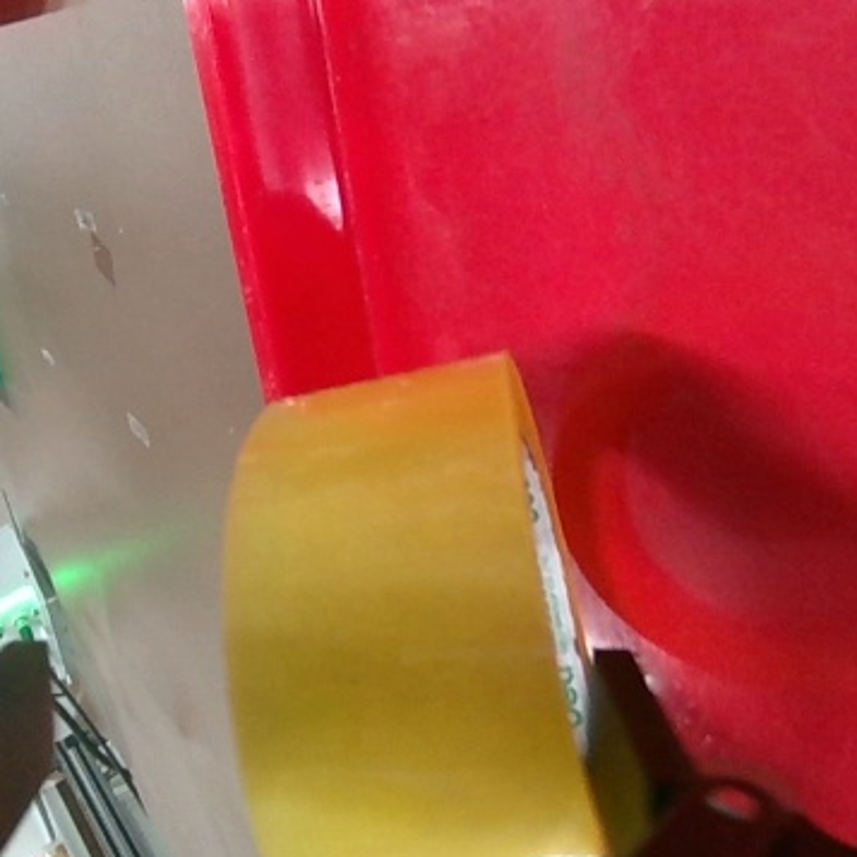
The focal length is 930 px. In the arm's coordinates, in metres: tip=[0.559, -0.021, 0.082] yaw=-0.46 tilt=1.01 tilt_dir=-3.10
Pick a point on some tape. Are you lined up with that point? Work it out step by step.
Tape: at (409, 687)
Where the gripper would land if lowered vertically: (643, 486)
Error right in the image ≈ 0.026 m (measured parallel to the ground, though from here the point appears left of the landing spot)
Error up in the image ≈ 0.023 m (measured parallel to the ground, though from here the point appears below the landing spot)
Image right, in the arm's axes = (cos(yaw), sin(yaw)) = (cos(-0.46), sin(-0.46)) = (0.896, -0.444)
Image up, in the arm's axes = (-sin(yaw), cos(yaw)) = (0.444, 0.896)
Move = error right × image right + error up × image up = 0.026 × (0.896, -0.444) + 0.023 × (0.444, 0.896) = (0.034, 0.009) m
New position = tip + move = (0.559, -0.021) + (0.034, 0.009) = (0.593, -0.012) m
Distance to move = √(0.034² + 0.009²) = 0.035 m
Lined up (within 0.02 m)? 0.035 ≥ 0.02, so no
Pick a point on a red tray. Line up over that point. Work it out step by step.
Red tray: at (706, 82)
Where the gripper would land if lowered vertically: (643, 486)
Error right in the image ≈ -0.001 m
Error up in the image ≈ 0.090 m
Image right, in the arm's axes = (cos(yaw), sin(yaw)) = (cos(-0.46), sin(-0.46)) = (0.896, -0.444)
Image up, in the arm's axes = (-sin(yaw), cos(yaw)) = (0.444, 0.896)
Move = error right × image right + error up × image up = -0.001 × (0.896, -0.444) + 0.090 × (0.444, 0.896) = (0.039, 0.081) m
New position = tip + move = (0.559, -0.021) + (0.039, 0.081) = (0.598, 0.060) m
Distance to move = √(0.039² + 0.081²) = 0.090 m
Lined up before the move (within 0.02 m)? 0.090 ≥ 0.02, so no
